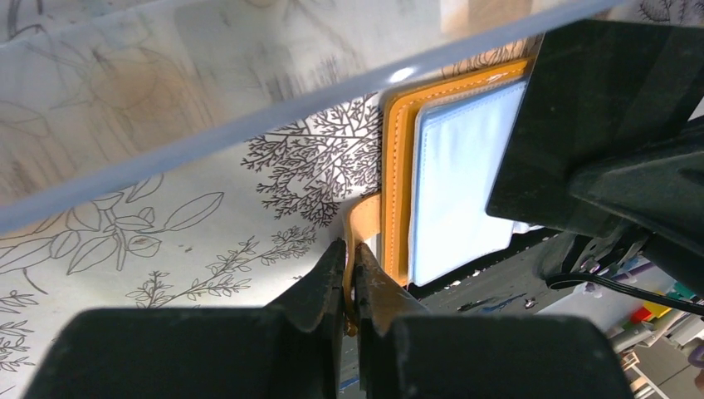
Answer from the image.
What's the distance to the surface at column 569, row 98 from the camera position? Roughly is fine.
Maybe 13 centimeters.
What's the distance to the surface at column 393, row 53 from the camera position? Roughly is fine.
Maybe 11 centimeters.
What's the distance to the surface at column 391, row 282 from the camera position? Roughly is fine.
Maybe 10 centimeters.
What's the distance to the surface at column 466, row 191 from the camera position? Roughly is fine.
Maybe 15 centimeters.
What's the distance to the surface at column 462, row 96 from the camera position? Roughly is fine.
Maybe 12 centimeters.
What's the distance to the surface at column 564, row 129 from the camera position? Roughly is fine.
Maybe 14 centimeters.
